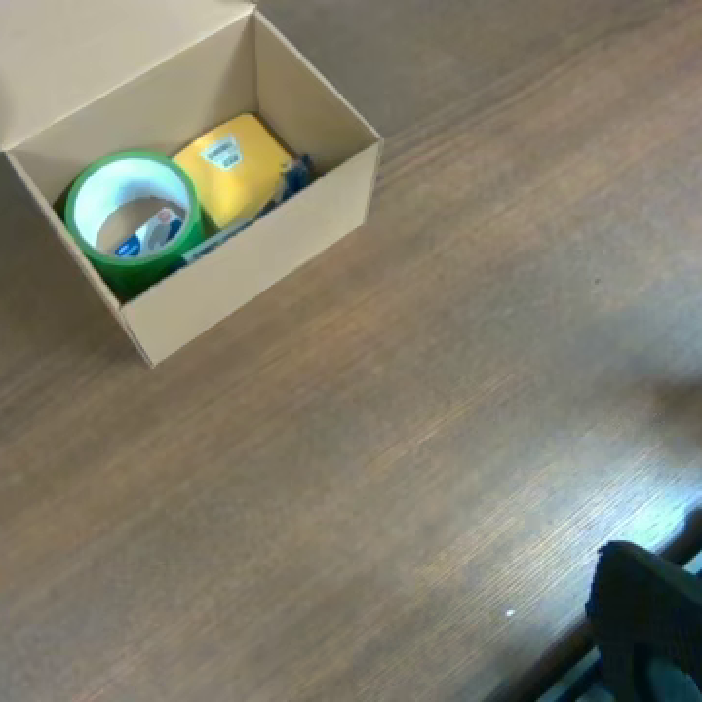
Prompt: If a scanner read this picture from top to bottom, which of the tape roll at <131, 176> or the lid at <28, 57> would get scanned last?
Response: the tape roll

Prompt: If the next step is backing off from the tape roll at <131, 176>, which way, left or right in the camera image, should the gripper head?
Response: right

